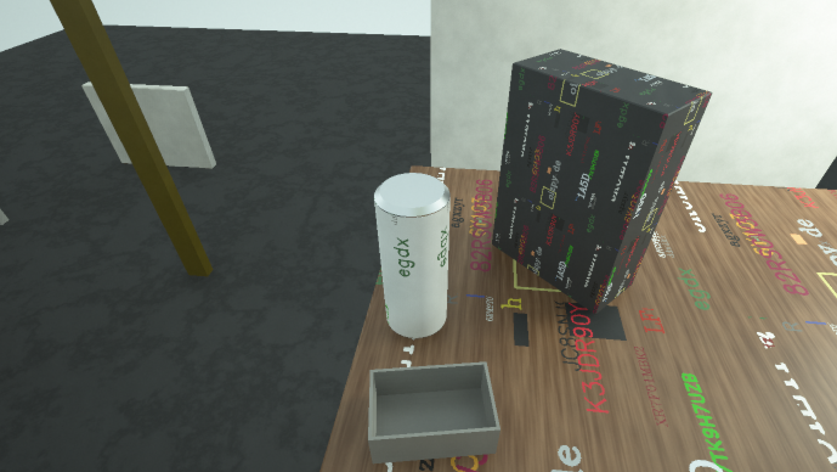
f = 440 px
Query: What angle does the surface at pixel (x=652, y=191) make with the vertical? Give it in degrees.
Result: 0
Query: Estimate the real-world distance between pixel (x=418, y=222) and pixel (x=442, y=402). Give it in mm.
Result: 137
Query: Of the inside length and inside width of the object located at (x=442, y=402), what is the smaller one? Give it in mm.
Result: 48
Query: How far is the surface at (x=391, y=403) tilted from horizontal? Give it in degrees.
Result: 0
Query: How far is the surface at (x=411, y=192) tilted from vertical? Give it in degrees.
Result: 90
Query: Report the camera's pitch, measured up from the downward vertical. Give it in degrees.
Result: 52
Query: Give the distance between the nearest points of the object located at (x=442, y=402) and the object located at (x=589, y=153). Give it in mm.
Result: 130
